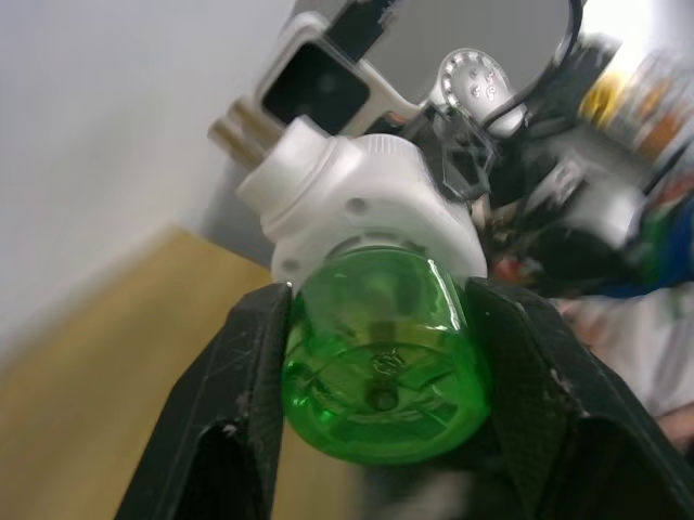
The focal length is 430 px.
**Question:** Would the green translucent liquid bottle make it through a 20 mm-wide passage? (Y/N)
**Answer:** N.

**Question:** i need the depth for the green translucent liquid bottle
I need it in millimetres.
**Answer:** The depth at the green translucent liquid bottle is 82 mm.

